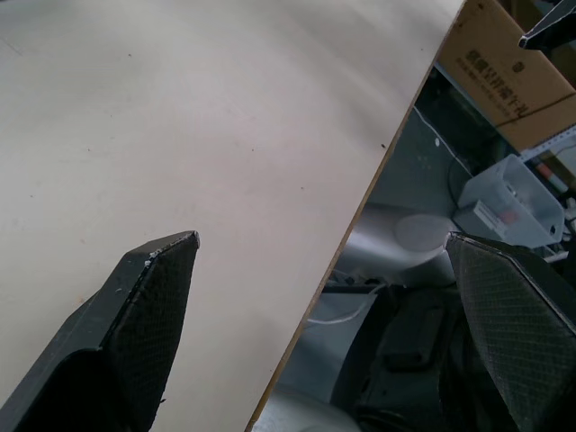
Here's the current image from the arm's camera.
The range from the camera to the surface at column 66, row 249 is 0.113 m.
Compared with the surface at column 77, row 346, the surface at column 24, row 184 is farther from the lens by 0.060 m.
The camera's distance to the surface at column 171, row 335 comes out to 0.080 m.
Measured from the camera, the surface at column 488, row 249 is 0.082 m away.
